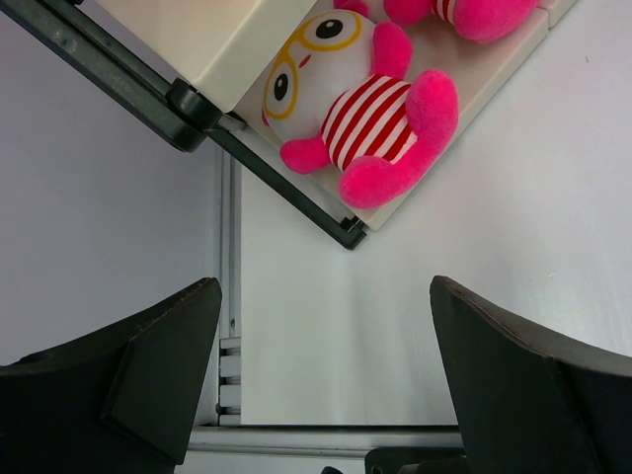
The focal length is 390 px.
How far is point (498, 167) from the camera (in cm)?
32.3
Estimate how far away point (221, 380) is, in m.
0.418
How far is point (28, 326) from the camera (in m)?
0.301
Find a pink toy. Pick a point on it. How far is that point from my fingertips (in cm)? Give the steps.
Where the fingertips would meet: pixel (323, 287), depth ≈ 14.9 cm
Pink toy: pixel (341, 108), depth ≈ 29.3 cm
Ahead = object depth - fingertip depth = 29.3 - 14.9 = 14.4 cm
Right of the fingertips ≈ 1.4 cm
Down from the fingertips ≈ -11.7 cm
Distance = √(ahead² + right² + down²) = √(14.4² + 1.4² + (-11.7)²) = 18.6 cm
